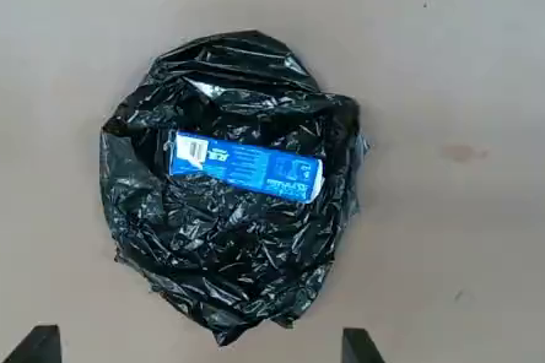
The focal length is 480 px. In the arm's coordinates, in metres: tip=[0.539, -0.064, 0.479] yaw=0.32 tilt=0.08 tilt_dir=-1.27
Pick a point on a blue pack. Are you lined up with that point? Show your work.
Blue pack: at (285, 174)
Spot straight below the gripper: (228, 151)
Error right in the picture: about 0.068 m
Error up in the picture: about -0.030 m
Picture right, in the arm's axes = (cos(yaw), sin(yaw)) = (cos(0.32), sin(0.32)) = (0.949, 0.315)
Picture up, in the arm's axes = (-sin(yaw), cos(yaw)) = (-0.315, 0.949)
Move = error right * picture right + error up * picture up = 0.068 * (0.949, 0.315) + (-0.030) * (-0.315, 0.949) = (0.074, -0.007) m
Target = tip + move = (0.539, -0.064) + (0.074, -0.007) = (0.613, -0.071) m
Length of the move = sqrt(0.074^2 + (-0.007)^2) = 0.074 m
Lined up (within 0.02 m)? 0.074 >= 0.02, so no
